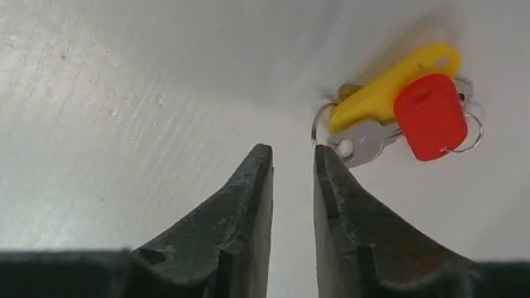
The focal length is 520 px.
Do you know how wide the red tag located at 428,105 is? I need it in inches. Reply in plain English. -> I'd say 0.9 inches.
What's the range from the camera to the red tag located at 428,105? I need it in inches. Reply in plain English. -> The camera is 6.8 inches from the red tag located at 428,105.
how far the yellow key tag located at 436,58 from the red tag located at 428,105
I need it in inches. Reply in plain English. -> roughly 0.6 inches
